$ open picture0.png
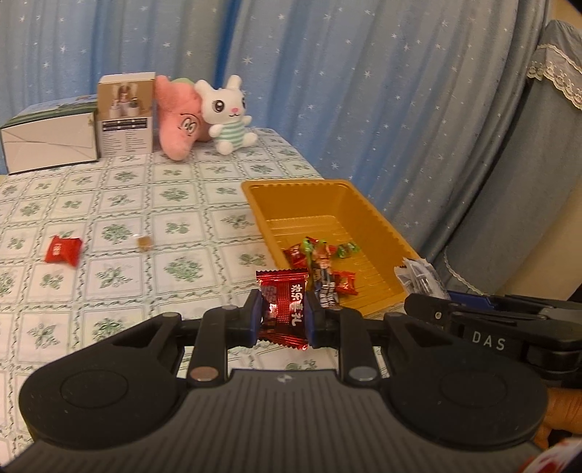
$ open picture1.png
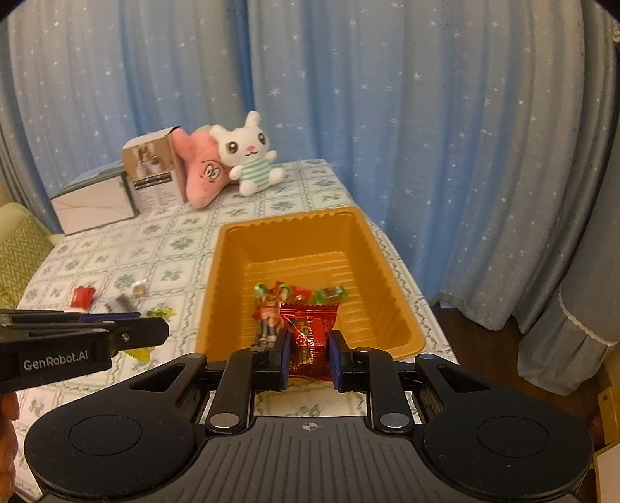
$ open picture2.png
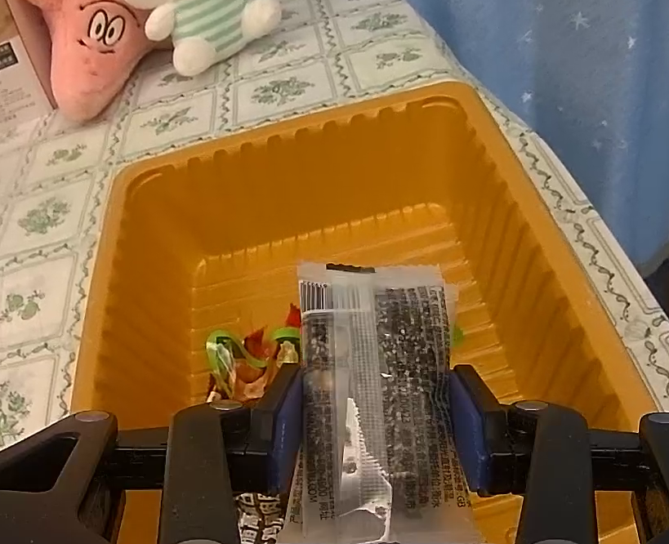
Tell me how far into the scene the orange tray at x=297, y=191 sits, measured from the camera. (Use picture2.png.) 354 mm.
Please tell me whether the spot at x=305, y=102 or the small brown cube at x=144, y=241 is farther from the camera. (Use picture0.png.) The spot at x=305, y=102.
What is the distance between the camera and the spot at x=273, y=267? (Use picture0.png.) 387 mm.
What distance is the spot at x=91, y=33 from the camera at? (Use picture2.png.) 529 mm.
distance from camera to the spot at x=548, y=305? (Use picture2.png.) 234 mm.
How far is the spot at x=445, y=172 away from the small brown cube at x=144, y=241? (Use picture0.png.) 1152 mm.
